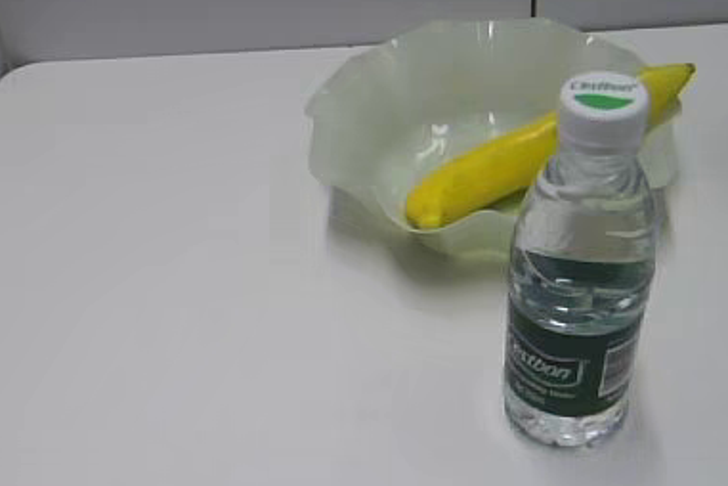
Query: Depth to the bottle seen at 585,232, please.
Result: ~350 millimetres
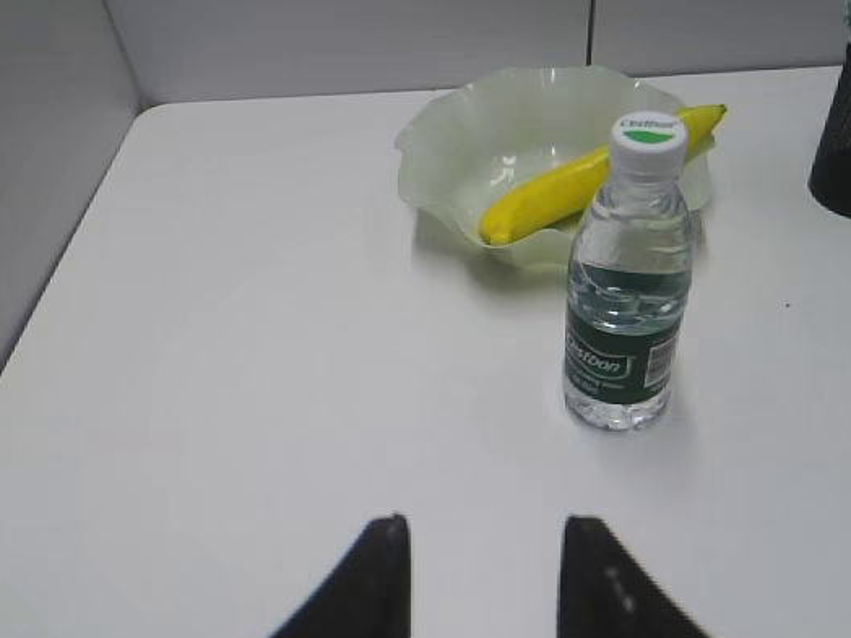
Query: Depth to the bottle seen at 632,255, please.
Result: ~352 millimetres
